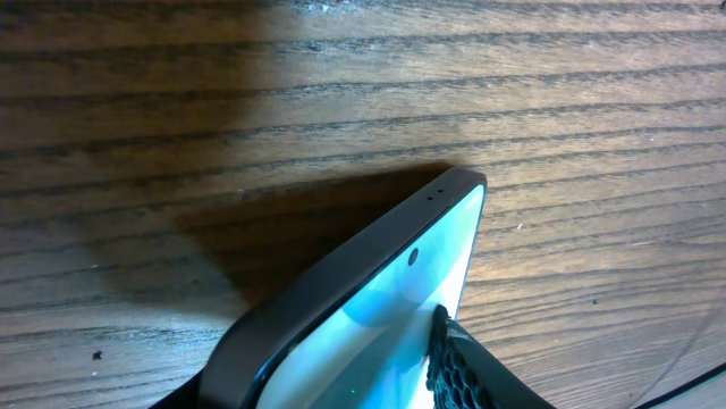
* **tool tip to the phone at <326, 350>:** 1.5 in.
